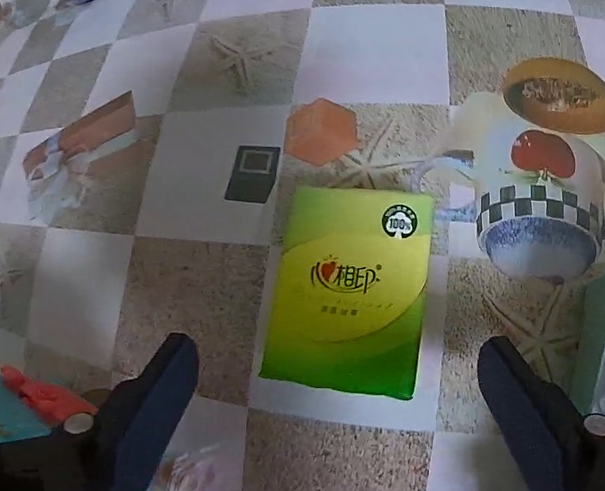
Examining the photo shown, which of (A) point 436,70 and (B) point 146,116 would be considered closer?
(A) point 436,70

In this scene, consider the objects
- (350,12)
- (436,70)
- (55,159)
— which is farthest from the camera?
(55,159)

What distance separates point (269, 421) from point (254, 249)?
66 mm

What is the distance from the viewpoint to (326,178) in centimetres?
16.0

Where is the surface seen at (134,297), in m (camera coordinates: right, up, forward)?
(-0.073, -0.023, 0.171)

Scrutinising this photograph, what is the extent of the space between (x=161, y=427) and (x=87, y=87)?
0.709 feet

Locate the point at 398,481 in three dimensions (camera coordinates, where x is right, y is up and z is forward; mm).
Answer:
(32, -82, 125)

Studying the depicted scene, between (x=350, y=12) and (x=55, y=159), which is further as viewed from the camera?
(x=55, y=159)

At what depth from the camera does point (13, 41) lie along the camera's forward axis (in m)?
0.284

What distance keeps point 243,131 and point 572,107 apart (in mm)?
143

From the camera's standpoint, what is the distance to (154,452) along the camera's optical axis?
83 mm

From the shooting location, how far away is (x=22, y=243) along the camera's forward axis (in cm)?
20.2

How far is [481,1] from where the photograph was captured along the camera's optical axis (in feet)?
0.538

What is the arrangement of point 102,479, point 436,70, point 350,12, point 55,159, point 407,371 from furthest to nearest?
point 55,159 → point 350,12 → point 436,70 → point 407,371 → point 102,479

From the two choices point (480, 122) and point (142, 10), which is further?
point (142, 10)

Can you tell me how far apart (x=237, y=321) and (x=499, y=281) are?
9.7 centimetres

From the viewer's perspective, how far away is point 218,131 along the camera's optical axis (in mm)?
181

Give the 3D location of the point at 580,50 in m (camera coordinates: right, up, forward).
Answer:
(0.126, 0.089, 0.144)

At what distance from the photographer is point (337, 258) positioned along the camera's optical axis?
126 millimetres

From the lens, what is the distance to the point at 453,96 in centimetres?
15.5

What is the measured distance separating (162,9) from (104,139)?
94 millimetres

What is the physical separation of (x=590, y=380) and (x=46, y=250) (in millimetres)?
244

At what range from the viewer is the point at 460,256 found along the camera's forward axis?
0.139 m
